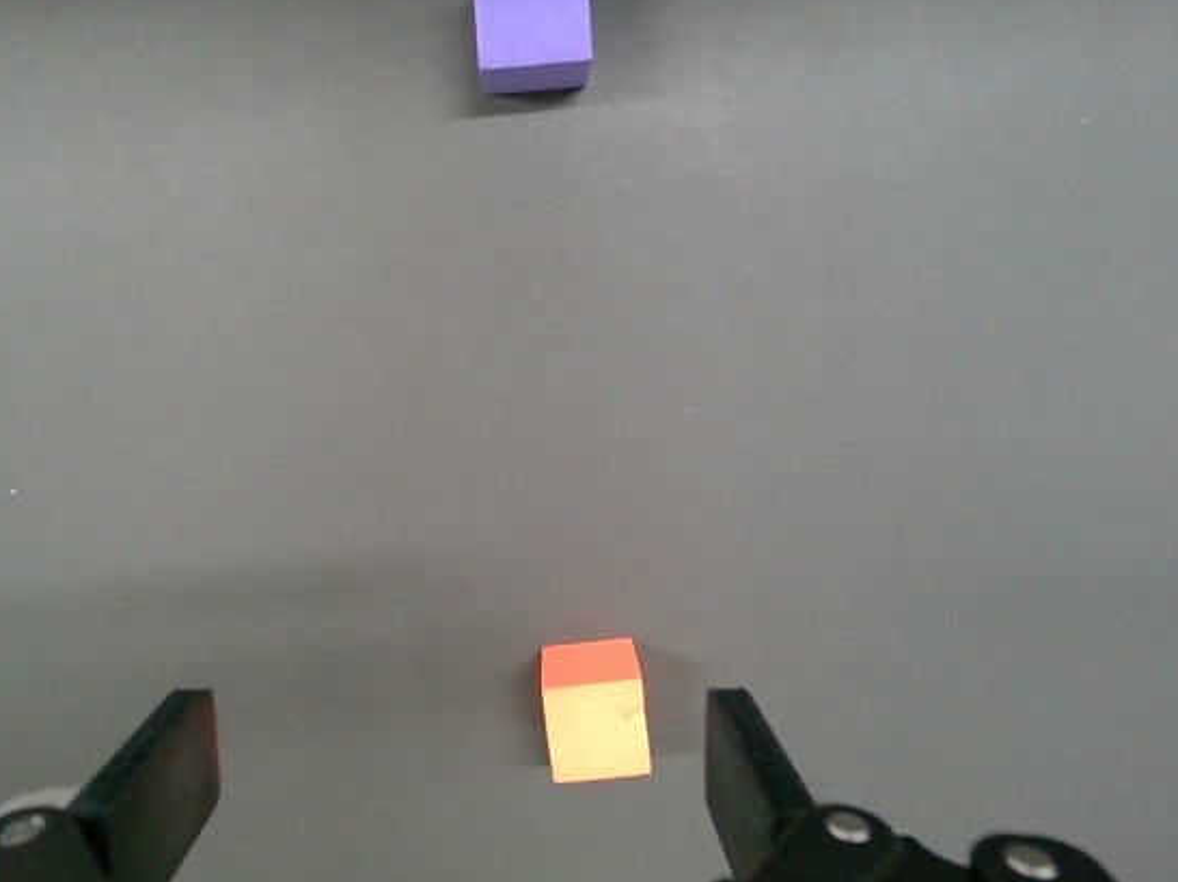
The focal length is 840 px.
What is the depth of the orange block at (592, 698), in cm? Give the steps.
Physical span ≈ 8.0 cm
Opposite edges: (587, 644), (601, 777)
Span in the image = √((601 - 587)² + (777 - 644)²) = 134 px
Depth = focal length · physical span / span in the image = 840 · 8.0 / 134 = 50.1 cm
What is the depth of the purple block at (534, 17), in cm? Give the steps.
Physical span ≈ 6.1 cm
Opposite edges: (475, 22), (589, 14)
Span in the image = √((589 - 475)² + (22 - 14)²) = 114 px
Depth = focal length · physical span / span in the image = 840 · 6.1 / 114 = 44.9 cm
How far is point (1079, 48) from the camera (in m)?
0.485
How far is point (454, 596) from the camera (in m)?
0.554
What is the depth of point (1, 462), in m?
0.555
